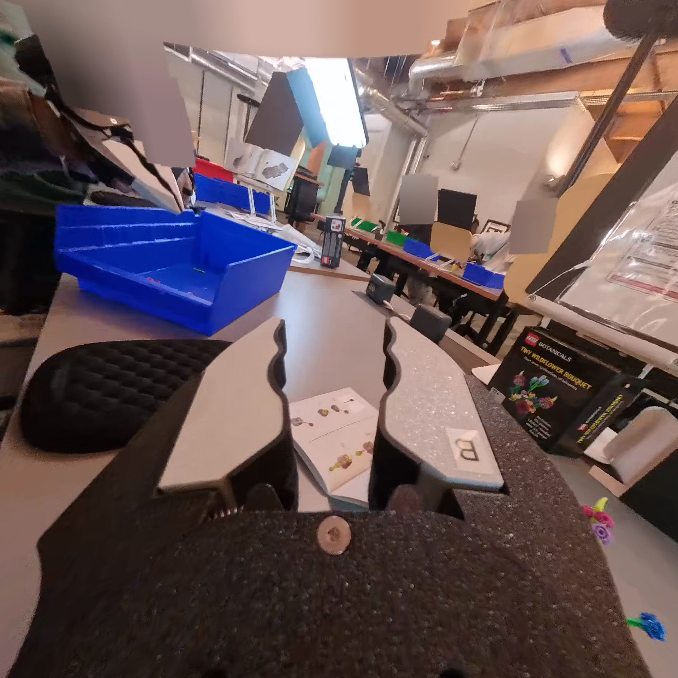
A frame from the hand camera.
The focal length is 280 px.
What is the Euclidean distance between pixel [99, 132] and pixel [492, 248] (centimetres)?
272
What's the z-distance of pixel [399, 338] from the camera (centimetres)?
11
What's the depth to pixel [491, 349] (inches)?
79
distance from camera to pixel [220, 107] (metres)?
4.98
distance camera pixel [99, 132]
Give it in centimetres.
30
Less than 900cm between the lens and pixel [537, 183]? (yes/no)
yes
